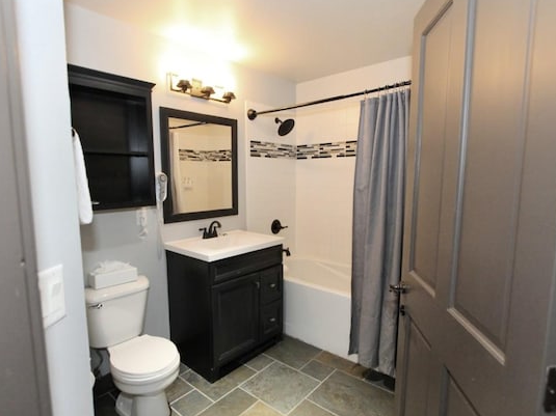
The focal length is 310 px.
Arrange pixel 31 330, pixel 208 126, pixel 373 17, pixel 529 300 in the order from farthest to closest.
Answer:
pixel 208 126, pixel 373 17, pixel 529 300, pixel 31 330

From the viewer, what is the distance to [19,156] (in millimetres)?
490

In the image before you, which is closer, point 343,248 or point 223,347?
point 223,347

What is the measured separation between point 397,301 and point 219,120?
196 cm

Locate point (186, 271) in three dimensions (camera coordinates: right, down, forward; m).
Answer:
(-0.66, 0.46, 2.20)

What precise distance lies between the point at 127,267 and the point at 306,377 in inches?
57.9

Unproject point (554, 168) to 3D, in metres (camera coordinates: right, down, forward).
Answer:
(0.49, -0.07, 0.58)

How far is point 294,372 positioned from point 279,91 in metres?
2.60

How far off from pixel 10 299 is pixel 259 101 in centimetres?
280

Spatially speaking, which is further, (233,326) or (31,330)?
(233,326)

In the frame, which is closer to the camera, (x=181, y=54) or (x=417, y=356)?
(x=417, y=356)

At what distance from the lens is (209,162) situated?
263 centimetres

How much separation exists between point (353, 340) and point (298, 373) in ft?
1.56

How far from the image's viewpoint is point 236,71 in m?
2.76

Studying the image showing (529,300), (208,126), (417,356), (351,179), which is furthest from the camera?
(351,179)

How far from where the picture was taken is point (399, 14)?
1962mm

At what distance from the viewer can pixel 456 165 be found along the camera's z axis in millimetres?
919

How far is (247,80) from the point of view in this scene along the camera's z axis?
9.42 feet

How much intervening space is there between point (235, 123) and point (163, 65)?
0.76 m

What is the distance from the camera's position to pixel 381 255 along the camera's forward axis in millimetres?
2141

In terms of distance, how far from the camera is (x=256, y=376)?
2244mm

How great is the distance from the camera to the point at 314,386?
2.15m

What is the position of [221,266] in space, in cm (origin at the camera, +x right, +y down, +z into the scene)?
(-39, 40, 212)
